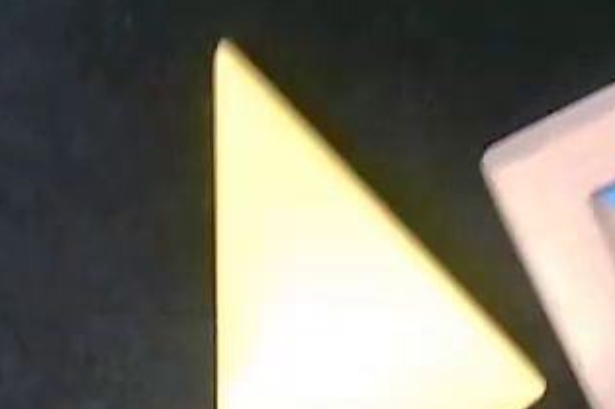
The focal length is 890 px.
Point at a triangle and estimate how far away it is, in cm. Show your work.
Location: (363, 372)
Opposite edges: (217, 335), (501, 334)
Size in pixels = √((501 − 217)² + (335 − 334)²) = 284 px
Physical size ≈ 4.1 cm
Depth = focal length × physical size / size in pixels = 890 × 4.1 / 284 = 12.8 cm
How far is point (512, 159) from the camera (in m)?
0.121
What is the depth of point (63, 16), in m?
0.117
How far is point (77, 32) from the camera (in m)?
0.117
